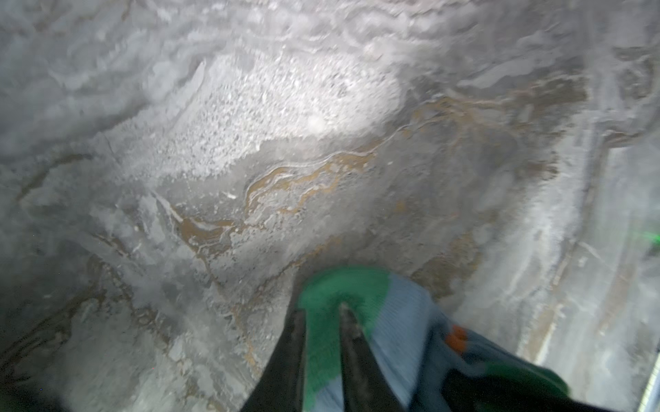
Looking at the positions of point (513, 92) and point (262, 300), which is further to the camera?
point (513, 92)

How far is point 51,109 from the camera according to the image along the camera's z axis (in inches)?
5.23

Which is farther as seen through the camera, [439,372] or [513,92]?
[513,92]

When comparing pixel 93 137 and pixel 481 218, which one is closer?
pixel 93 137

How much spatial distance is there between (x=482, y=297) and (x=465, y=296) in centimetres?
1.4

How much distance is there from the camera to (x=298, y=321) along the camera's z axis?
0.294 feet

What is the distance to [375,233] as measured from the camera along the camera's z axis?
15.9 cm

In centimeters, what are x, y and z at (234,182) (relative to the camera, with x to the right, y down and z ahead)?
(-5.7, -0.7, 14.7)

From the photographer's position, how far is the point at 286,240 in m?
0.149

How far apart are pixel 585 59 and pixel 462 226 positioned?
0.182 m

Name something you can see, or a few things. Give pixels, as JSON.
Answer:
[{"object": "blue sock", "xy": [399, 331]}]

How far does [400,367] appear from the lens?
0.407 feet

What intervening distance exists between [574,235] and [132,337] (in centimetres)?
31.8

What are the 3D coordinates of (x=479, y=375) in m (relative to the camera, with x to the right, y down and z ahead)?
(0.084, 0.092, 0.126)

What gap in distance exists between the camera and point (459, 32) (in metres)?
0.180

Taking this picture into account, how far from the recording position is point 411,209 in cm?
16.4

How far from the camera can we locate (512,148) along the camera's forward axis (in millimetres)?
181

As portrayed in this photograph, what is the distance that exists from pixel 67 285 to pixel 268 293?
0.360ft
